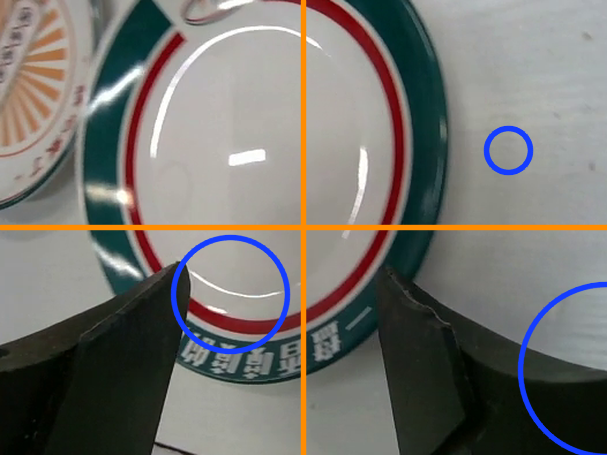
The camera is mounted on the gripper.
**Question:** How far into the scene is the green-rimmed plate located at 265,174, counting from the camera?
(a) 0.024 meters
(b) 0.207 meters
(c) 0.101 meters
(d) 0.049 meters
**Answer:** b

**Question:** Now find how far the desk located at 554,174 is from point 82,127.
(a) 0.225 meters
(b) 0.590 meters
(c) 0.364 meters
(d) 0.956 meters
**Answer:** a

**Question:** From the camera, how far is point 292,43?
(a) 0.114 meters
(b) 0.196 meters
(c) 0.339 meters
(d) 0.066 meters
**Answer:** b

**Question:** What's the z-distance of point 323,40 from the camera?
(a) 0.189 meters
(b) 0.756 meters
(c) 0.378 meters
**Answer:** a

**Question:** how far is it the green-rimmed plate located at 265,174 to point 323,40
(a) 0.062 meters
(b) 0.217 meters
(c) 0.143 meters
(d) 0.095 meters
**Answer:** a

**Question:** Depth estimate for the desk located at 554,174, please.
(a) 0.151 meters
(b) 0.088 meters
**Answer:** a

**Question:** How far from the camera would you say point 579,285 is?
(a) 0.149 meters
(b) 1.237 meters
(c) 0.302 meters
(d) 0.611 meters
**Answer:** a

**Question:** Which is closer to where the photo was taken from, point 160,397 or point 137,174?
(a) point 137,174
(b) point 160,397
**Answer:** b

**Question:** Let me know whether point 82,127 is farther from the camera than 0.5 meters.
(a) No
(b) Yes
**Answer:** a

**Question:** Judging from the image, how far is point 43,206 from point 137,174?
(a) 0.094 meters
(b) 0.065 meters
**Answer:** a

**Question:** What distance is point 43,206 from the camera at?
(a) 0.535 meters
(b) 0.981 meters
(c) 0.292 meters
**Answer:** c

